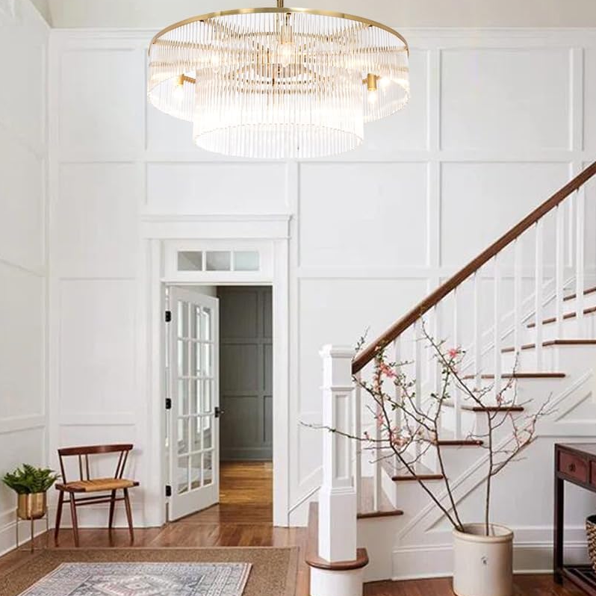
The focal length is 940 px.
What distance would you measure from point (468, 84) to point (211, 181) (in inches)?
86.5

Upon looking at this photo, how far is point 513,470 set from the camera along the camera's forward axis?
18.5ft

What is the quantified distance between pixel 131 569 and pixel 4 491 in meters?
1.19

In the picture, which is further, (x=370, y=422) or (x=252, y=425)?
(x=252, y=425)

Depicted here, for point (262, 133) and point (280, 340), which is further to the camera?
point (280, 340)

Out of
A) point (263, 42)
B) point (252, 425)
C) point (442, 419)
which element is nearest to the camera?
point (263, 42)

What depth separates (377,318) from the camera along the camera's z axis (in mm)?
7404

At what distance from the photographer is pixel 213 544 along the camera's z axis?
6.64 meters

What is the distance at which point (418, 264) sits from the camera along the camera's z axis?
7.42 metres

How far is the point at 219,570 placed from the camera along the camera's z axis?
5784mm

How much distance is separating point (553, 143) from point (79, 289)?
3.93 metres

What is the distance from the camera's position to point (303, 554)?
6275 millimetres

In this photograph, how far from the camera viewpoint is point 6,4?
6490 millimetres

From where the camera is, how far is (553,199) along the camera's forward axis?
5664mm

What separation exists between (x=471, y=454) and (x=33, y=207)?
3.79m

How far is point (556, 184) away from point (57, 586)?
15.4 ft

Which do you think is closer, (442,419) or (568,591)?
(568,591)

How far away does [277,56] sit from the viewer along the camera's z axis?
455cm

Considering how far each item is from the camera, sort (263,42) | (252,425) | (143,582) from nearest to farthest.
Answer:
(263,42) → (143,582) → (252,425)

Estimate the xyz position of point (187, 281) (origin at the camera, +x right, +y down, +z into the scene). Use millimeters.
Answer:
(-876, -128, 7463)

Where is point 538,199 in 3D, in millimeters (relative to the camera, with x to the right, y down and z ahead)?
(1900, -781, 7390)

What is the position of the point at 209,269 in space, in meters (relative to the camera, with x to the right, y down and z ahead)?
(-0.71, -0.23, 7.55)

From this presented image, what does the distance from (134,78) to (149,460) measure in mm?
3048
